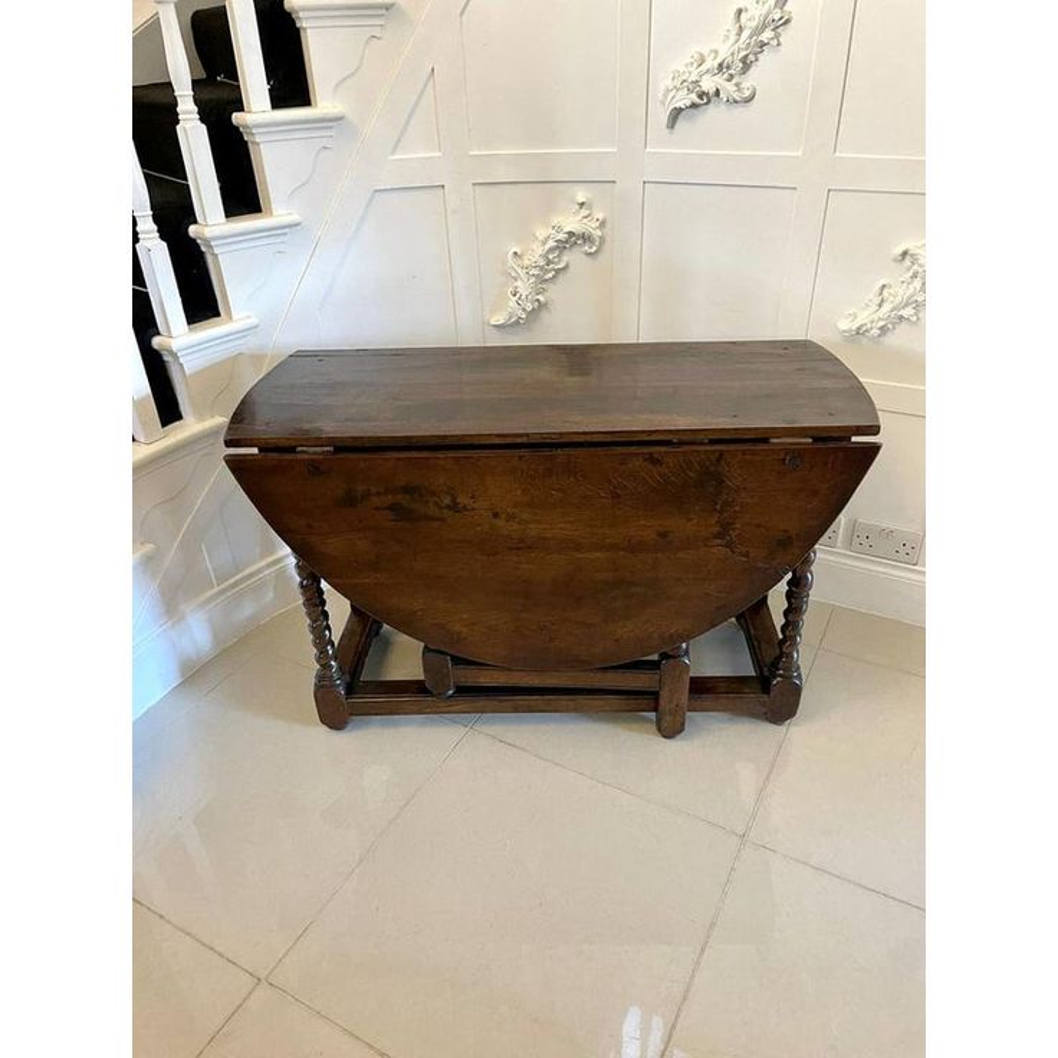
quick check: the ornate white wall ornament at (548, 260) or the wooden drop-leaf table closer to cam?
the wooden drop-leaf table
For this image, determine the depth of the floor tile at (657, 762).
1.88 m
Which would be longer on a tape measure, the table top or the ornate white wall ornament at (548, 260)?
the table top
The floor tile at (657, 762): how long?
0.59 m
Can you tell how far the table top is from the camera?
1.74 m
